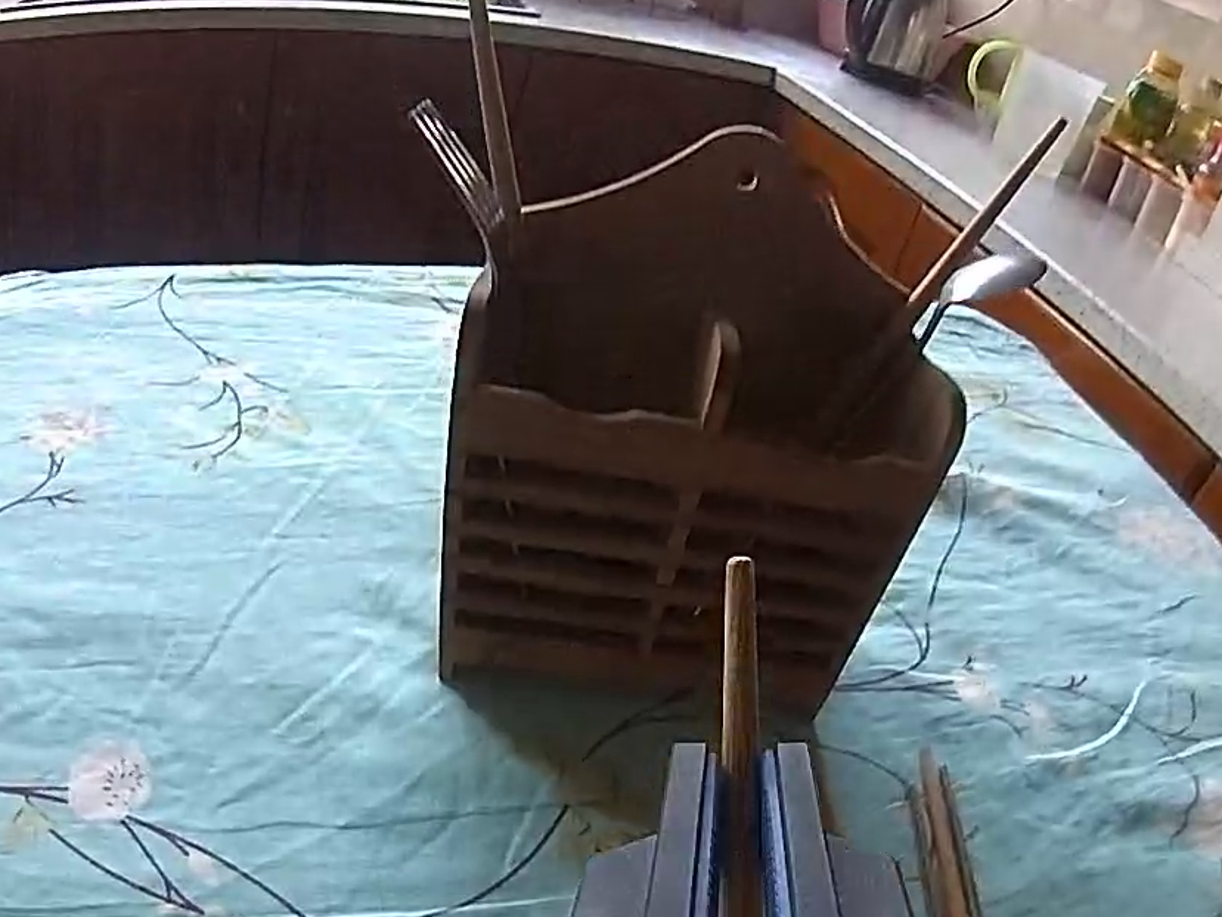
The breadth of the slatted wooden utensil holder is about 155 millimetres.
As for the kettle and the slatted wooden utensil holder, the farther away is the kettle.
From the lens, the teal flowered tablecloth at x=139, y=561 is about 313 millimetres away.
